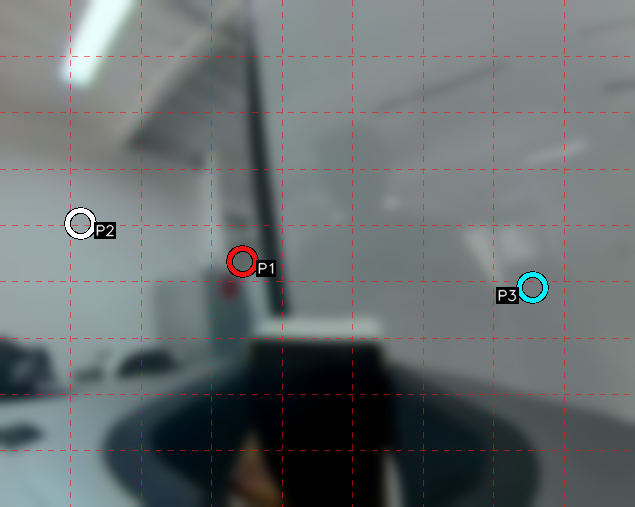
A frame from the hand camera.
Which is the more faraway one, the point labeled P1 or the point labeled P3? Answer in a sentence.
It would be the point labeled P1.
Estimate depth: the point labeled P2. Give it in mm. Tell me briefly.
Looks like 1779 millimeters.
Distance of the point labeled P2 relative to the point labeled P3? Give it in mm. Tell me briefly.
Somewhere around 2733 millimeters.
